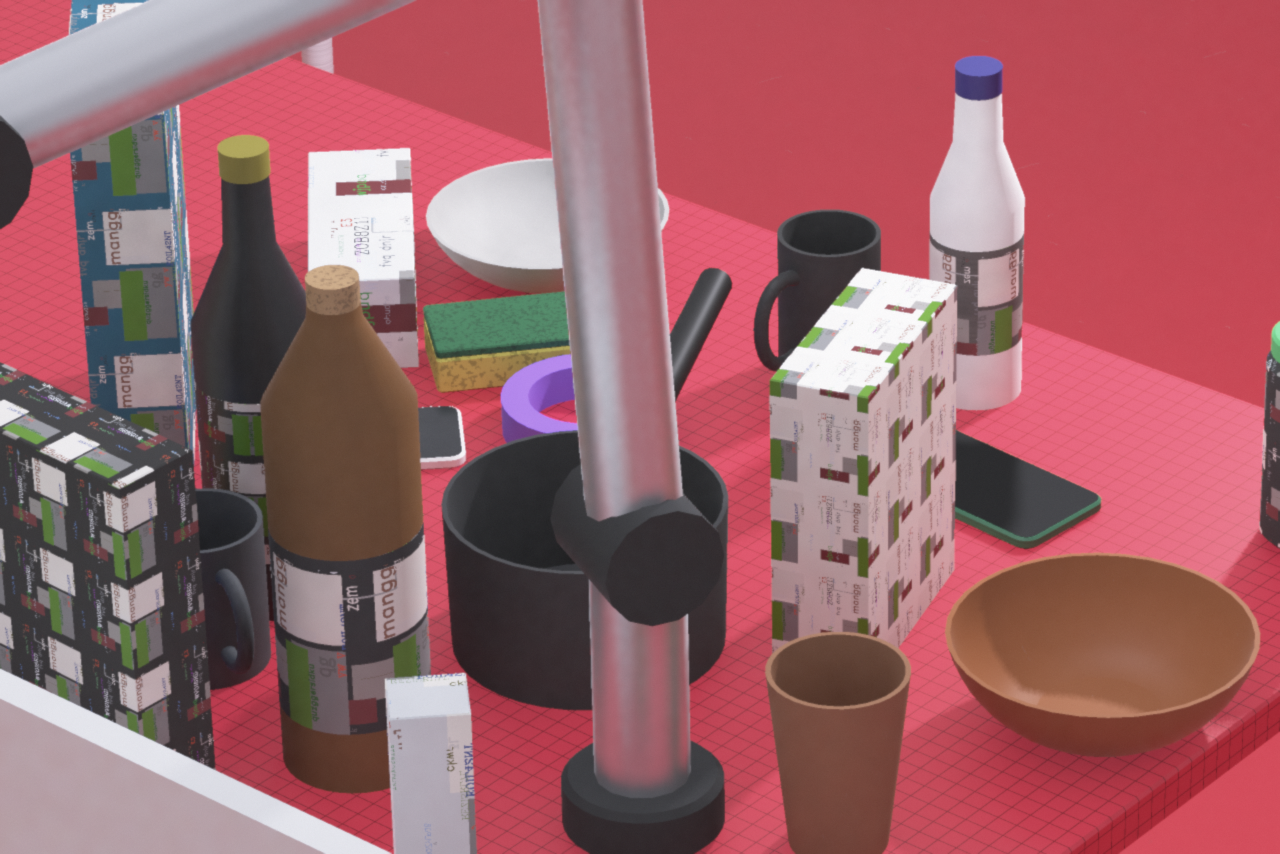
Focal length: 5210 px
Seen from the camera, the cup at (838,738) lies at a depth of 9 feet.
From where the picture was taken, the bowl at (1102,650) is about 10 feet away.
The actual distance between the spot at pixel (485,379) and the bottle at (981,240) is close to 1 foot.
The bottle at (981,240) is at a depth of 11 feet.
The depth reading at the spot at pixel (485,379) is 11 feet.
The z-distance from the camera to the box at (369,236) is 11 feet.
